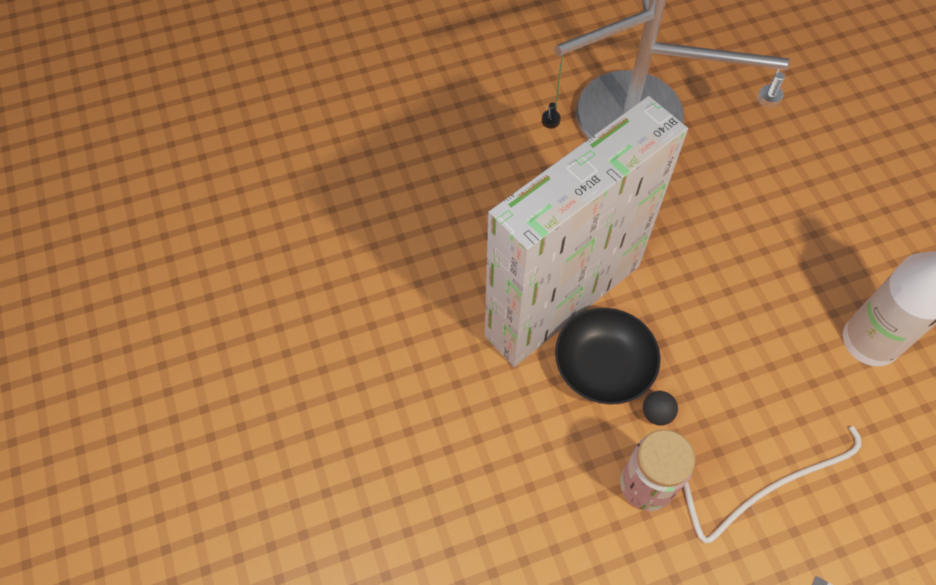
(1) Estimate depth: the ball @ (x=660, y=408).
Solution: 94.5cm
(2) Estimate depth: the bolt @ (x=550, y=117).
Solution: 106.1cm
(3) Estimate depth: point (x=579, y=373).
Solution: 100.1cm
(4) Estimate depth: the jar @ (x=657, y=469).
Solution: 83.8cm
(5) Estimate depth: point (x=659, y=497).
Solution: 87.2cm
(6) Estimate depth: point (x=482, y=303).
Solution: 105.0cm
(7) Is point (x=815, y=580) less than 200cm from the camera?
Solution: yes
